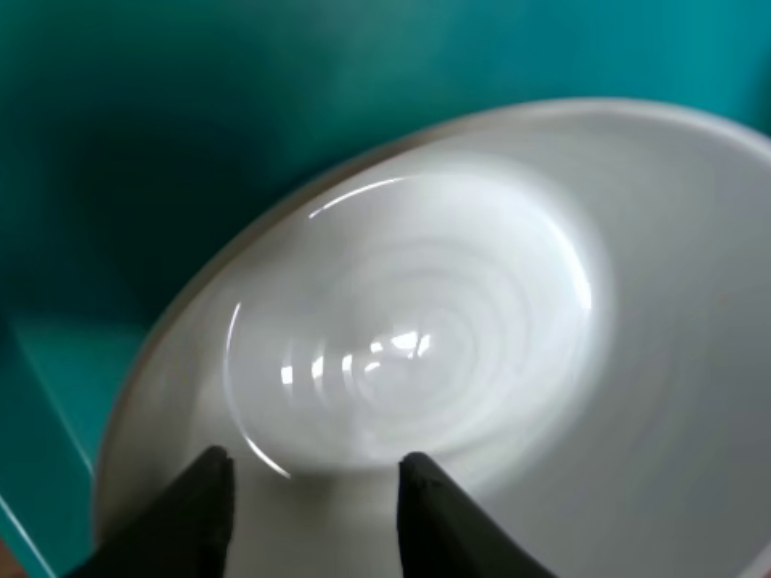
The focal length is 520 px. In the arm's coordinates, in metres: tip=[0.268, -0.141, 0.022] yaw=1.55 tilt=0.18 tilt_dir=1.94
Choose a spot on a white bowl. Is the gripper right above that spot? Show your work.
White bowl: at (526, 304)
Going straight down, the gripper lands at: (298, 410)
Error right in the image ≈ 0.049 m
Error up in the image ≈ 0.024 m
Image right, in the arm's axes = (cos(yaw), sin(yaw)) = (cos(1.55), sin(1.55)) = (0.021, 1.000)
Image up, in the arm's axes = (-sin(yaw), cos(yaw)) = (-1.000, 0.021)
Move = error right × image right + error up × image up = 0.049 × (0.021, 1.000) + 0.024 × (-1.000, 0.021) = (-0.023, 0.050) m
Target = tip + move = (0.268, -0.141) + (-0.023, 0.050) = (0.245, -0.091) m
Length of the move = √((-0.023)² + 0.050²) = 0.055 m
Lined up (within 0.02 m)? 0.055 ≥ 0.02, so no
